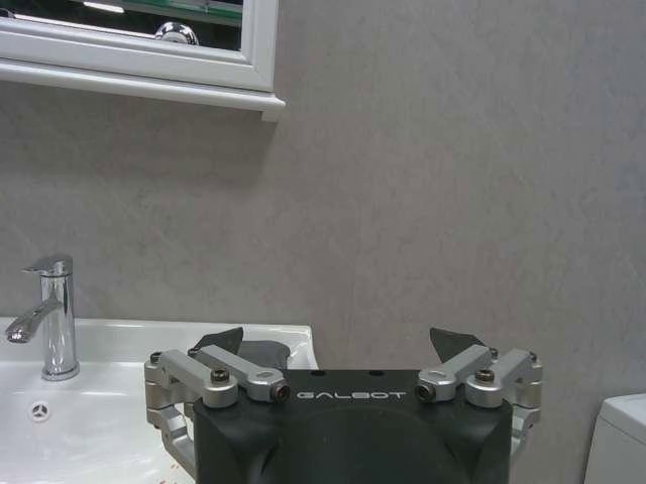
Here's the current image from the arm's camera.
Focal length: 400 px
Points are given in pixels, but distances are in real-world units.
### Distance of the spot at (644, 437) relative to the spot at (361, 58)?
Close to 91.9 cm.

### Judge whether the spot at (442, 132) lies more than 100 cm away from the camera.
No.

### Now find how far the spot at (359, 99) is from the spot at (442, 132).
Approximately 16.9 cm.

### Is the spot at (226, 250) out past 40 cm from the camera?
Yes.

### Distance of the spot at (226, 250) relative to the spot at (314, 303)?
Roughly 18.9 cm in a straight line.

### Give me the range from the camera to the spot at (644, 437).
Depth: 78.1 cm.

